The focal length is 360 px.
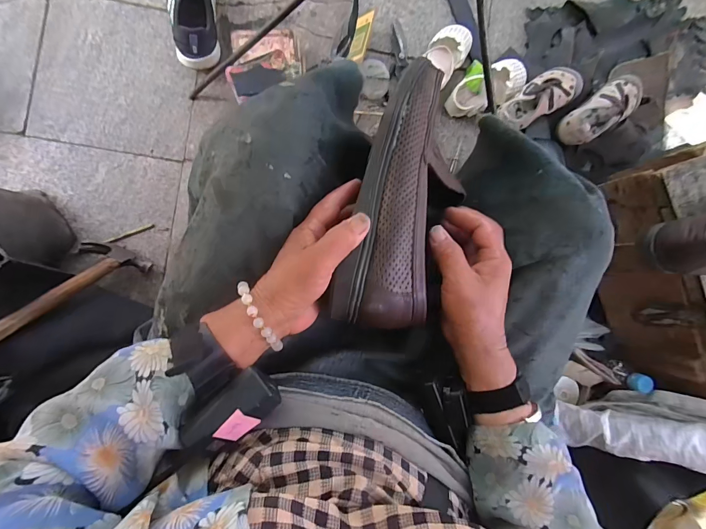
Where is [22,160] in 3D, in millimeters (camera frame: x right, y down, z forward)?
(-652, -206, 709)

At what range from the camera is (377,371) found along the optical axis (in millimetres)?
358

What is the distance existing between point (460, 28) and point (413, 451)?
0.787 meters

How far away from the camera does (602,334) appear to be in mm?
677

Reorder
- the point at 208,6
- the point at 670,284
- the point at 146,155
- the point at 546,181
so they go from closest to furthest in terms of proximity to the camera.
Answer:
the point at 546,181 < the point at 670,284 < the point at 208,6 < the point at 146,155

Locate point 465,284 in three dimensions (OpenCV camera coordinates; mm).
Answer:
(93, 17, 298)

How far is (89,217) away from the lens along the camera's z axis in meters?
0.711

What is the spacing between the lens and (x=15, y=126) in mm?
700

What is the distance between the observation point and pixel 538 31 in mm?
778

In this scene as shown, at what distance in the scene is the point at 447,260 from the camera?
30.8 centimetres

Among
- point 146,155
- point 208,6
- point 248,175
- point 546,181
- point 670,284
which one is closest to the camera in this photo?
point 248,175

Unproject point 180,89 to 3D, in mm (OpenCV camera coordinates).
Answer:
(-350, -355, 728)

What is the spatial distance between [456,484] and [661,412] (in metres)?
0.550

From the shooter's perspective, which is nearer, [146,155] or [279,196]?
[279,196]

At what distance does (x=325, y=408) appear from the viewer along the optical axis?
0.936 ft

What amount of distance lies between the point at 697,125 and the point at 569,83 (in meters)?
0.379

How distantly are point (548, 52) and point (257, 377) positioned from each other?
2.908ft

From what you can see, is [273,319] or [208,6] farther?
[208,6]

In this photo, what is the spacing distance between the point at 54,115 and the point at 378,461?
0.867 meters

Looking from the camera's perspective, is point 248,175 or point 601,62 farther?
point 601,62

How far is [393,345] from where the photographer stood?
36.6 cm

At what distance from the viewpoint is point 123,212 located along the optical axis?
0.715m

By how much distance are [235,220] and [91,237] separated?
58.1 cm
